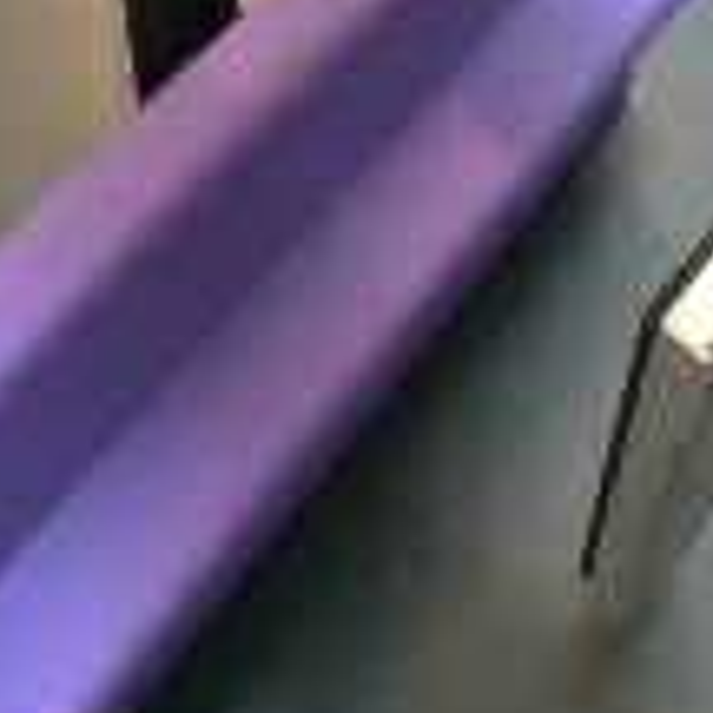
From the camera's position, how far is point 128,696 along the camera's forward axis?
11.8 centimetres

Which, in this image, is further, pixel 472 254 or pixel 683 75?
pixel 683 75

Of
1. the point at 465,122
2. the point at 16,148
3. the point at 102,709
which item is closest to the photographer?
the point at 102,709

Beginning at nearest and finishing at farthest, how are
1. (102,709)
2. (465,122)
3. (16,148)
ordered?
(102,709), (465,122), (16,148)

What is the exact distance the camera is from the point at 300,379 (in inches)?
4.88

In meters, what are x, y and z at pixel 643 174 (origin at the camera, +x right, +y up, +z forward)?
(0.048, 0.022, 0.174)

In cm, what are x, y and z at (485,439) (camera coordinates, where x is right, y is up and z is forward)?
(1.8, -0.9, 14.8)

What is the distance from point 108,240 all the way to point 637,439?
65 mm

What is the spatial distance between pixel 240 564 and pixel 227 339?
0.068ft

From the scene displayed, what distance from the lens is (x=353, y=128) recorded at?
133mm

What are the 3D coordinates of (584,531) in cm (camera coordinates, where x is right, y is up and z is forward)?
(3.1, -1.8, 14.2)

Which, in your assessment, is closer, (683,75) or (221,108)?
(221,108)

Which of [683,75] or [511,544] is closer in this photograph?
[511,544]

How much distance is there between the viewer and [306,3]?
0.13 metres

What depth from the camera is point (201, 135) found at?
130 mm

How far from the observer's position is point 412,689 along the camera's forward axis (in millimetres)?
130

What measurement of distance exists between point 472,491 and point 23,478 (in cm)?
6.0

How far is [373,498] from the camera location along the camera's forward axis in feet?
0.47

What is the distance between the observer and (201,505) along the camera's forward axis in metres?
0.12

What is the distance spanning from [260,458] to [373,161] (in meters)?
0.03

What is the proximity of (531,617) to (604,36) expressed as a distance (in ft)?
0.20

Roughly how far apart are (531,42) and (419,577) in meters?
0.06

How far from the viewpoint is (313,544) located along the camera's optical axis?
0.14 metres
